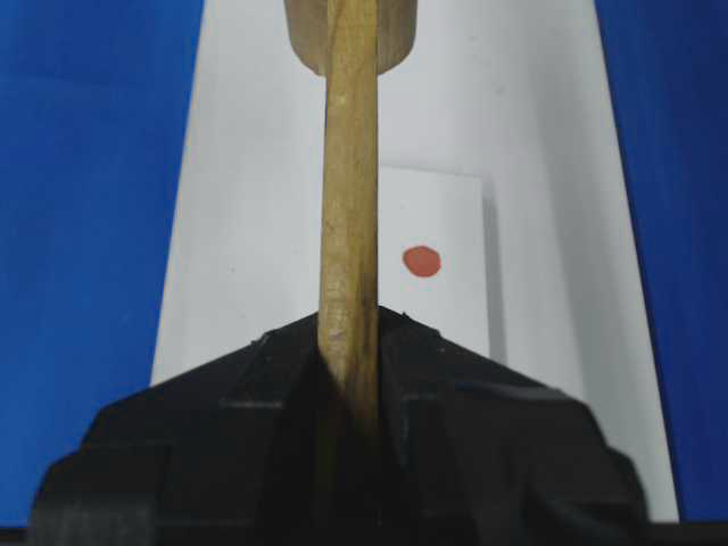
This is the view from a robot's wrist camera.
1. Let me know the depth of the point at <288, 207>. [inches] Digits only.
13.6
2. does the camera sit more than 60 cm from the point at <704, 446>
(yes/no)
no
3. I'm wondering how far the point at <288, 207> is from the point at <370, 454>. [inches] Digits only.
9.5
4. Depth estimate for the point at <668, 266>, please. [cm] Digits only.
35.6
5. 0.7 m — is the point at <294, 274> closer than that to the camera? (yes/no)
yes
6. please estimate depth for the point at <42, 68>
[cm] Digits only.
36.6
